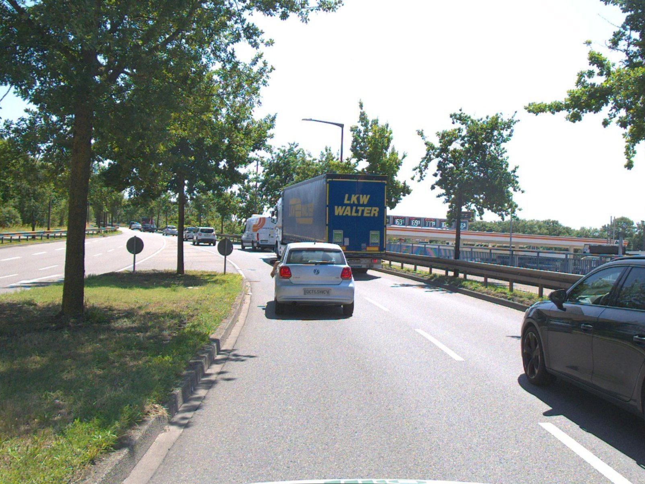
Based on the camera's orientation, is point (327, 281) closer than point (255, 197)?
Yes

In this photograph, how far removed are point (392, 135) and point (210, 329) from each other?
89.5ft

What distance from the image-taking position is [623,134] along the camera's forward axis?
13130 mm

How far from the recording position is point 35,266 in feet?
97.9

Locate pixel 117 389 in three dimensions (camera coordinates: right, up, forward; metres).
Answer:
(-1.83, -1.25, 5.86)

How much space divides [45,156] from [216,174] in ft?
35.0

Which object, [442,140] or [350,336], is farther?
[442,140]

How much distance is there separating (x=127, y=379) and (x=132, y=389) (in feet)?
0.75

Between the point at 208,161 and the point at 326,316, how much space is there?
9.92 meters

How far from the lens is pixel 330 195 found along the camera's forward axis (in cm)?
2584

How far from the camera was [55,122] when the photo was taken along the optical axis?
1196 cm

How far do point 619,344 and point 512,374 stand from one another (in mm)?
2489

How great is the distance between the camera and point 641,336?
16.4 feet

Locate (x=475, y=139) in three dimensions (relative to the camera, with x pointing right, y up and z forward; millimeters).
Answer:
(5503, 3506, 23252)

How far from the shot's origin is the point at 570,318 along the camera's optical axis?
6.37m

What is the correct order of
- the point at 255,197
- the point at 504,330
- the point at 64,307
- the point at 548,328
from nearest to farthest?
1. the point at 548,328
2. the point at 504,330
3. the point at 64,307
4. the point at 255,197

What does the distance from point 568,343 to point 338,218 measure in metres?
19.9

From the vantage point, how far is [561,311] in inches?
264

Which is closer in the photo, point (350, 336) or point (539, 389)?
point (539, 389)

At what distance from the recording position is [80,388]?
5934 mm

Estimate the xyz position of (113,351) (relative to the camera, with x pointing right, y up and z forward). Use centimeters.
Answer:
(-239, -119, 751)

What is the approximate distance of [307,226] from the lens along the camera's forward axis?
101 feet

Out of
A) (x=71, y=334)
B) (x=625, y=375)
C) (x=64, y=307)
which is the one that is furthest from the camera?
(x=64, y=307)
